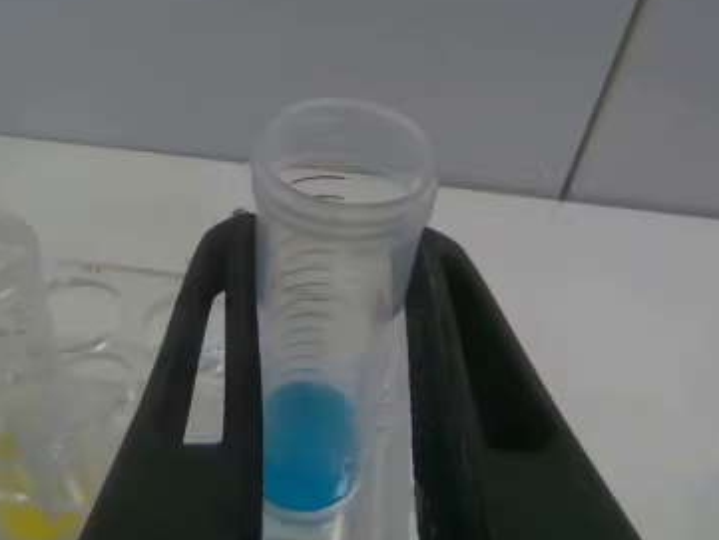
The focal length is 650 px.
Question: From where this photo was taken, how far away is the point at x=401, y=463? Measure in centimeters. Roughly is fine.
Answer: That's 24 cm.

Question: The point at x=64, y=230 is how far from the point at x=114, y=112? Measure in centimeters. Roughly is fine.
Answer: About 8 cm, straight-line.

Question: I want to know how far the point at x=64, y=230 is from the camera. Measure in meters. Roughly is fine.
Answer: Estimated at 0.32 m.

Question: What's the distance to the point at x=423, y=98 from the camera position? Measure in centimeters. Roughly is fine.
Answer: Approximately 35 cm.

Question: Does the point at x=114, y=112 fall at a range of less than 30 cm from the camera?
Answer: No.

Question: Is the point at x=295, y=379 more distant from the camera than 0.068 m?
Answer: Yes.

